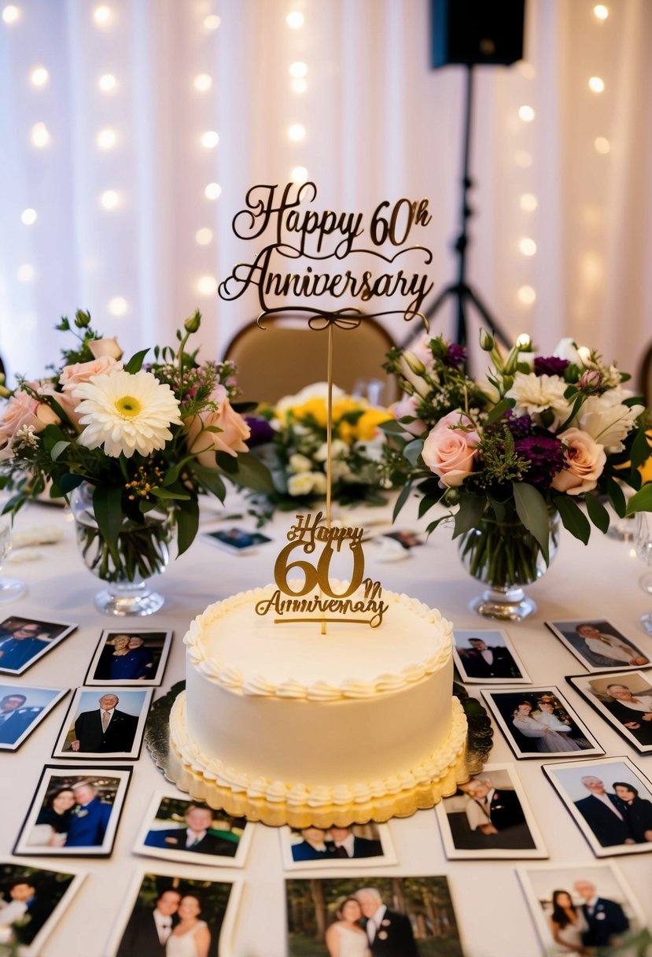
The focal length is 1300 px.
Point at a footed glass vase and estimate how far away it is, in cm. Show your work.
Position in the image: (127, 559)
Edges: (85, 482), (152, 612)
Size in the image = √((152 − 85)² + (612 − 482)²) = 146 px
Actual size ≈ 15.8 cm
Depth = focal length × actual size / size in the image = 1300 × 15.8 / 146 = 140.7 cm
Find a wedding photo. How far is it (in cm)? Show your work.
Position in the image: (540, 723)
Edges: (482, 695), (603, 752)
Size in the image = √((603 − 482)² + (752 − 695)²) = 134 px
Actual size ≈ 12.2 cm
Depth = focal length × actual size / size in the image = 1300 × 12.2 / 134 = 118.4 cm
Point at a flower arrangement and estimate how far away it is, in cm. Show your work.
Position in the image: (308, 447)
Edges: (254, 434), (382, 462)
Size in the image = √((382 − 254)² + (462 − 434)²) = 131 px
Actual size ≈ 17.8 cm
Depth = focal length × actual size / size in the image = 1300 × 17.8 / 131 = 176.6 cm
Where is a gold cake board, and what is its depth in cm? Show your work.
Position in the image: (329, 814)
Edges: (165, 776), (475, 774)
Size in the image = √((475 − 165)² + (776 − 774)²) = 310 px
Actual size ≈ 25.7 cm
Depth = focal length × actual size / size in the image = 1300 × 25.7 / 310 = 107.8 cm
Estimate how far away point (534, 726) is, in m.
1.17
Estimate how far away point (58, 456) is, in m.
1.30
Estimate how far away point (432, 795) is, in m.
1.07
